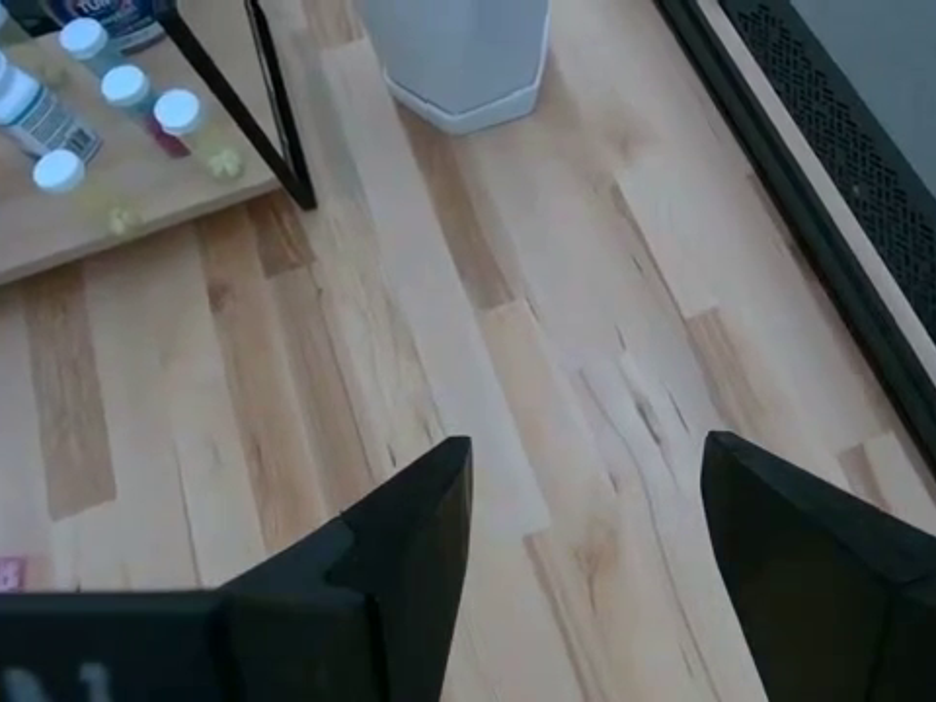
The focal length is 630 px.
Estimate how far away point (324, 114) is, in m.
0.496
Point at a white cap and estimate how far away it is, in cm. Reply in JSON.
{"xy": [59, 172], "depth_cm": 36.3}
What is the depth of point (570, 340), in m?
0.426
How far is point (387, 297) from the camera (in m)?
0.445
